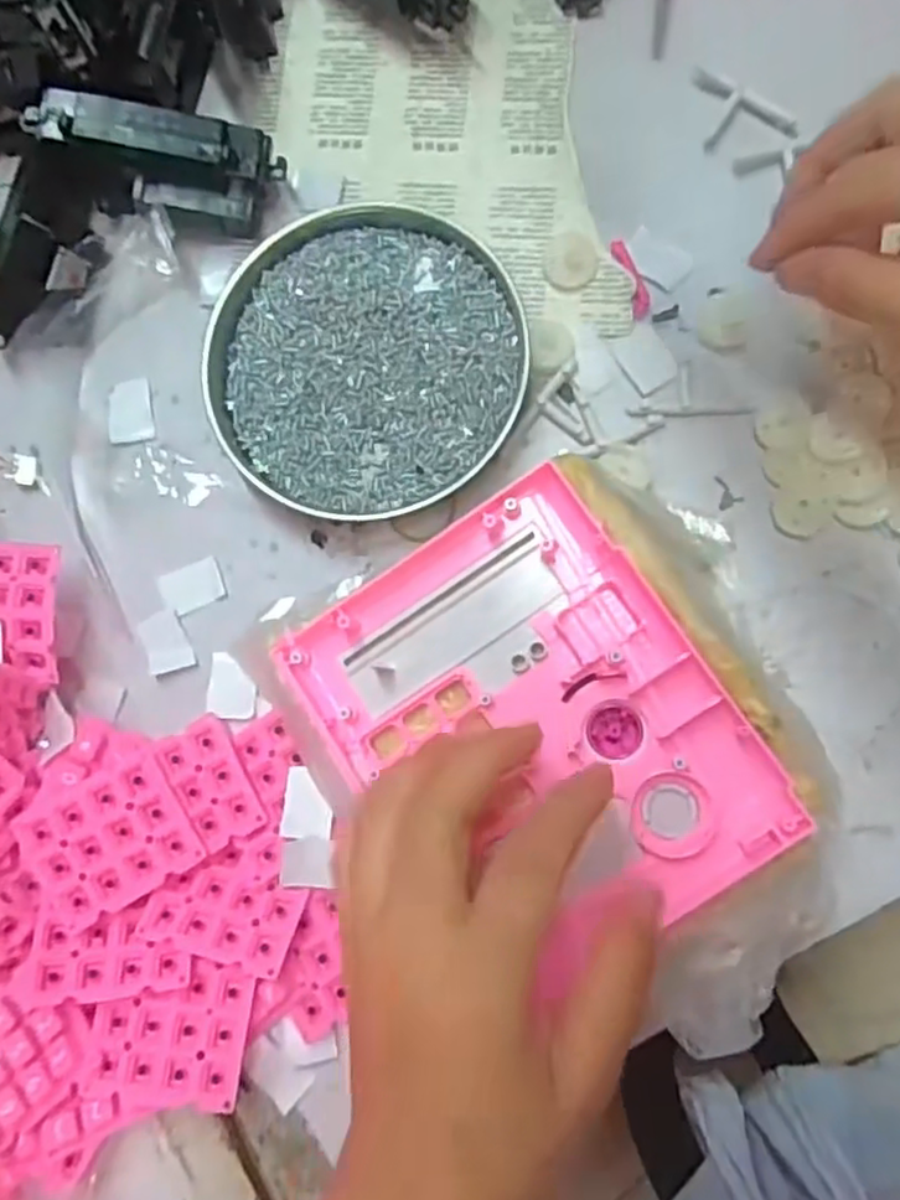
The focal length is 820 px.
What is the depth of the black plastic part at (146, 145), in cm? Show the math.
Edges: (21, 123), (285, 176)
Actual span ~ 11.7 cm
Span in pixels = sqrt((285 - 21)**2 + (176 - 123)**2) = 269 px
Depth = focal length * actual span / span in pixels = 820 * 11.7 / 269 = 35.7 cm
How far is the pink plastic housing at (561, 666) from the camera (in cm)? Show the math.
Edges: (421, 546), (674, 925)
Actual span ~ 17.2 cm
Span in pixels = sqrt((674 - 421)**2 + (925 - 546)**2) = 456 px
Depth = focal length * actual span / span in pixels = 820 * 17.2 / 456 = 30.9 cm
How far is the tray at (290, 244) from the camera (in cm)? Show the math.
Edges: (200, 365), (530, 365)
Actual span ~ 14.6 cm
Span in pixels = 530 - 200 = 330 px
Depth = focal length * actual span / span in pixels = 820 * 14.6 / 330 = 36.3 cm
